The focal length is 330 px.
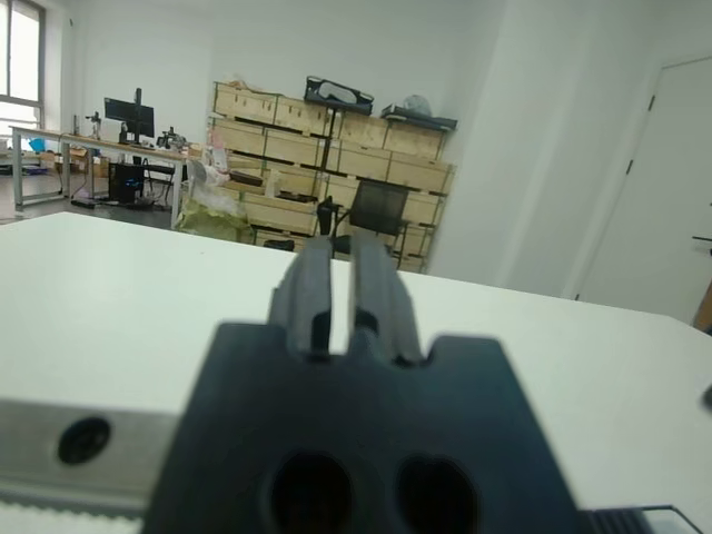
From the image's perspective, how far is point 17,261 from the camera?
1.306ft

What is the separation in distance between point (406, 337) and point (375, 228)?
254.7 cm

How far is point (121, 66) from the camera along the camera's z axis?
12.341ft

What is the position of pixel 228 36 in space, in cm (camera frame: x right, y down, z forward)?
(-94.0, -197.9, 276.5)

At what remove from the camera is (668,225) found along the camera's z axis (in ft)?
6.090

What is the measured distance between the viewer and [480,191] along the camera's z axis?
251.8 cm

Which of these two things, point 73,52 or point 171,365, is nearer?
point 171,365

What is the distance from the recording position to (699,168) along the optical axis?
1.711 metres

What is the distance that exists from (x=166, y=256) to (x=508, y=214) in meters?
2.522

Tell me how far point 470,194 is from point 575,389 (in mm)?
2403

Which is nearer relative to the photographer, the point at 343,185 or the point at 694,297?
the point at 694,297

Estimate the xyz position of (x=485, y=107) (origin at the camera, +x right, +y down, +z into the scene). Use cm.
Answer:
(103.3, -114.4, 231.2)

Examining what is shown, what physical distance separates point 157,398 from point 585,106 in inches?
114.03

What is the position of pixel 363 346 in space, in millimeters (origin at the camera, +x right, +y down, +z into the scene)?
(5, 15, 64)

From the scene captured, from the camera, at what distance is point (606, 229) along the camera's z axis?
88.13 inches

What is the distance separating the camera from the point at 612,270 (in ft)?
7.087

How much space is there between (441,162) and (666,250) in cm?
156.4

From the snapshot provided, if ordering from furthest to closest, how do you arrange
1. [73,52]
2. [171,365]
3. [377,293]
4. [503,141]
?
[73,52]
[503,141]
[171,365]
[377,293]

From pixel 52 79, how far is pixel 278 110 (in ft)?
10.495

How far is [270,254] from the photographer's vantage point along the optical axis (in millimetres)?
643

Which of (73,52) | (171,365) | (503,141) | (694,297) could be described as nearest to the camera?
(171,365)

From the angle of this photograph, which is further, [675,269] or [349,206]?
[349,206]

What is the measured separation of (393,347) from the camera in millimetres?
68
